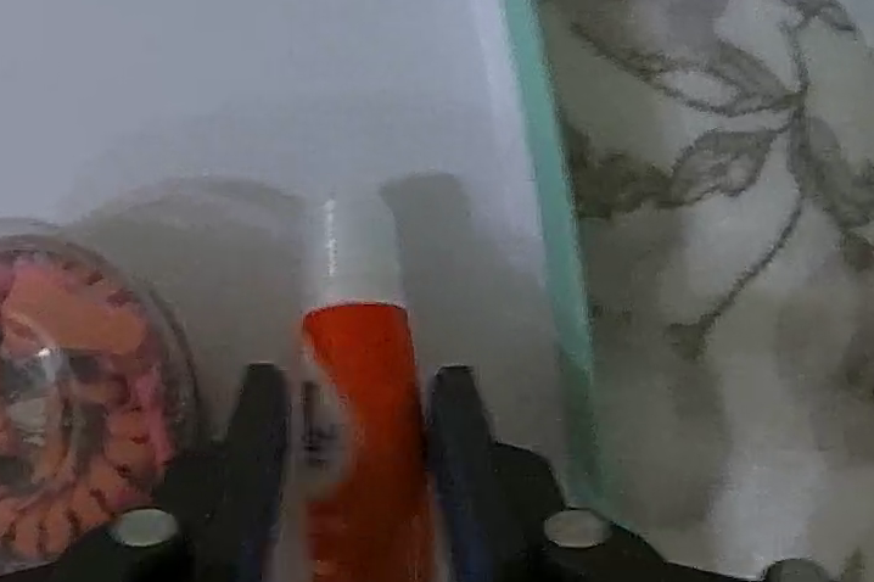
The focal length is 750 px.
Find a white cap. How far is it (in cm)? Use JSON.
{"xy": [353, 236], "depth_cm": 14.0}
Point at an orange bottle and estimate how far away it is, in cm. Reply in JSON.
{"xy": [368, 516], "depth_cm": 11.0}
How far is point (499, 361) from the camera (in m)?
0.147
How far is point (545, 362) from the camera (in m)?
0.147
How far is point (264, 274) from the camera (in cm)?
15.1
